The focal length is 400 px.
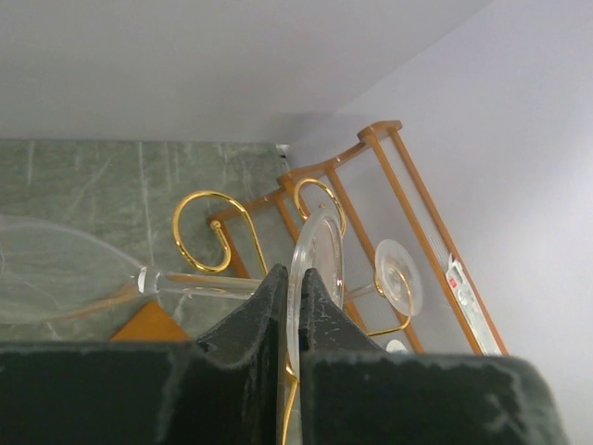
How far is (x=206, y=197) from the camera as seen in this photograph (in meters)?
0.688

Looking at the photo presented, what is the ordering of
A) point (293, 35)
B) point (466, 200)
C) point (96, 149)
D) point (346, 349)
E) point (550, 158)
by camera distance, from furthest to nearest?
point (466, 200) > point (550, 158) > point (96, 149) > point (293, 35) > point (346, 349)

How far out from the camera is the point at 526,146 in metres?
0.642

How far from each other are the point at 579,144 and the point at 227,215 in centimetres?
57.3

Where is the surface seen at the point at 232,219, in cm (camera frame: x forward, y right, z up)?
(70.4, -11.1, 0.5)

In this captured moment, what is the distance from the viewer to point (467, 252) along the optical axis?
0.726 meters

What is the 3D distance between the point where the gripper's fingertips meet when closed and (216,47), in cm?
42.8

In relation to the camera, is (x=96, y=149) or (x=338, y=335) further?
(x=96, y=149)

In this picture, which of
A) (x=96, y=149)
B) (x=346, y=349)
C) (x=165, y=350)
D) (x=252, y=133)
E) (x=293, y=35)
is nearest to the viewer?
(x=165, y=350)

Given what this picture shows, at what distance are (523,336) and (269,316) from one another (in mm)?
745

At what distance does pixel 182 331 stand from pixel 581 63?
70.1cm

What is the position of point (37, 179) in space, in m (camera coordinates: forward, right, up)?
(0.507, -0.321, 0.053)

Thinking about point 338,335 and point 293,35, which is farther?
point 293,35

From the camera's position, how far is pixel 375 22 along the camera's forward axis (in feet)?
1.876

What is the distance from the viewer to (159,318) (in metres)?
0.527

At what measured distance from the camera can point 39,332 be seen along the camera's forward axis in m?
0.457

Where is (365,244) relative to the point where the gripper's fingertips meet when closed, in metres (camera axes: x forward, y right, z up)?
(0.540, 0.119, -0.019)

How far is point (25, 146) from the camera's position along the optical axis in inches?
20.21

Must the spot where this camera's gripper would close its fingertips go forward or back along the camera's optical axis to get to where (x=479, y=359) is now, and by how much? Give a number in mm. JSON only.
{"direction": "back", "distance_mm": 116}

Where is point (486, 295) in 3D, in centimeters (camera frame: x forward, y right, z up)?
(71.6, 35.0, -13.4)

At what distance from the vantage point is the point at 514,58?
633 millimetres

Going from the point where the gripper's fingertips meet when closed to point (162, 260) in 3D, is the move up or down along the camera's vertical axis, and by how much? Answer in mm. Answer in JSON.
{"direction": "down", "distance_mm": 36}

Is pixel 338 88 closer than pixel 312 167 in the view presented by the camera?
No

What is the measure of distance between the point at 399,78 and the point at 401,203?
326mm

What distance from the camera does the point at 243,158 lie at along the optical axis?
79.5cm

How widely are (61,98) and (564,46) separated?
2.313 ft

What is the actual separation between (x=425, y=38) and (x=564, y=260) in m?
0.440
